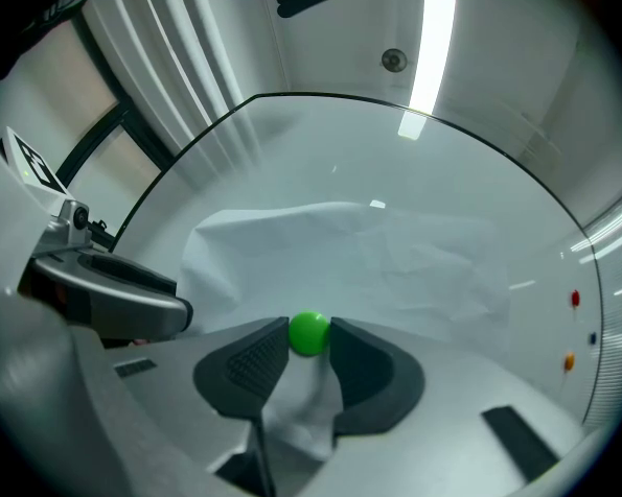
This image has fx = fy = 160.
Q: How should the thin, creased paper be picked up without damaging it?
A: Pinch it lightly near an edge and lift slowly so it doesn't tear or crease further.
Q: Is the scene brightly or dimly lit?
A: Brightly lit
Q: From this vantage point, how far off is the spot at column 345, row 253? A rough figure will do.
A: 0.12 meters
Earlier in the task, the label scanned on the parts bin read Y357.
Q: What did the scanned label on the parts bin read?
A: Y357
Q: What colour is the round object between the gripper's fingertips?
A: The round object is green.
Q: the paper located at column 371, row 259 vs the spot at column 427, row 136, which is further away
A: the spot at column 427, row 136
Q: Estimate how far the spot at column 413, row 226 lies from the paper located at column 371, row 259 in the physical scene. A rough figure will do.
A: 0.05 meters
